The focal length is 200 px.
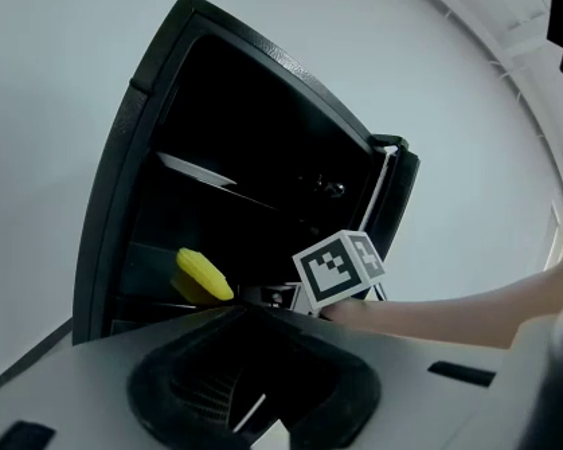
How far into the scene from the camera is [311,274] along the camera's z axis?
221mm

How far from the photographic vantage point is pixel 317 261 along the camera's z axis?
22.1 centimetres

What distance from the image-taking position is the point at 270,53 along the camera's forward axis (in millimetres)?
174

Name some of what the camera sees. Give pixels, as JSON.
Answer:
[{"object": "corn", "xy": [203, 276]}]

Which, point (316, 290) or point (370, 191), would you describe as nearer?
point (316, 290)

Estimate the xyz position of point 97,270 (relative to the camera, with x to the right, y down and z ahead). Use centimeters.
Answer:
(-17.4, 5.0, 14.7)

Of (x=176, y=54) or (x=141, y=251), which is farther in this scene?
(x=141, y=251)

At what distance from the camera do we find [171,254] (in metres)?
0.48

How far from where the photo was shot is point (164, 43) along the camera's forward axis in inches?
4.57

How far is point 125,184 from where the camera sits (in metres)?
0.14

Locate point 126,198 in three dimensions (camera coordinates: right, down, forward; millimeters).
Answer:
(-135, -22, 146)

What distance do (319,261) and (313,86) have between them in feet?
0.68

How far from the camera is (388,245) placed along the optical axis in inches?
13.25

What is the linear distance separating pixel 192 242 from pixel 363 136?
46.0 cm

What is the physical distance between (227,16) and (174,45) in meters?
0.07

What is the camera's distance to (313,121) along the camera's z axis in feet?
0.87

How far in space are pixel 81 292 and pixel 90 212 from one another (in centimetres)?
8.8
